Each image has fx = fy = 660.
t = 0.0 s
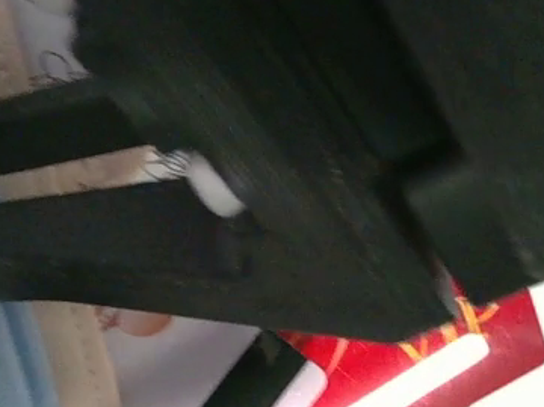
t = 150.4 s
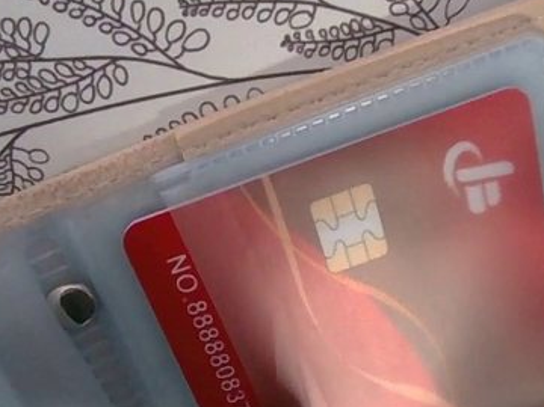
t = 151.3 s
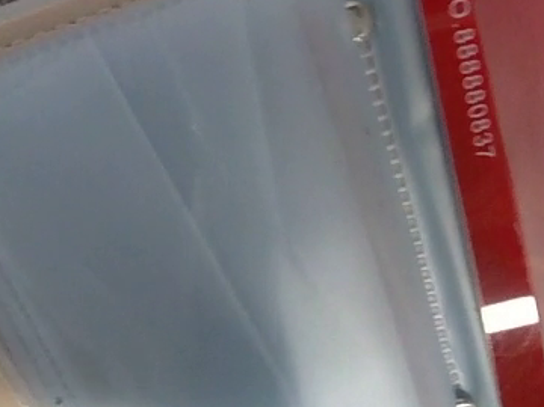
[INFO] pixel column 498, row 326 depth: 10.8 cm.
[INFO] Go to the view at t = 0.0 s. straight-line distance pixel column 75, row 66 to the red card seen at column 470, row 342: 10.4 cm.
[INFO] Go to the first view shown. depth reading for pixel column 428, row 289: 6.0 cm.
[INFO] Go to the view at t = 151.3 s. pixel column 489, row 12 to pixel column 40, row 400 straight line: 8.7 cm.
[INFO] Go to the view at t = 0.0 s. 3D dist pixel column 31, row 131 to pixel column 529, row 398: 12.6 cm.
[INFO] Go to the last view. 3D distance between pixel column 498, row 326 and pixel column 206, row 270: 5.1 cm.
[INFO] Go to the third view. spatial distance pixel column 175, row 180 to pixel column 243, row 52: 1.9 cm.
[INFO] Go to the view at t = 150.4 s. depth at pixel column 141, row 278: 8.1 cm.
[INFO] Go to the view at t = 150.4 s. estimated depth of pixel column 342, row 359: 9.0 cm.
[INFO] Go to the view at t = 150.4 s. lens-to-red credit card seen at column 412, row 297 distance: 8.9 cm.
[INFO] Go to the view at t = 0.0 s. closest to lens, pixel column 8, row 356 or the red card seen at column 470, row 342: Pixel column 8, row 356.
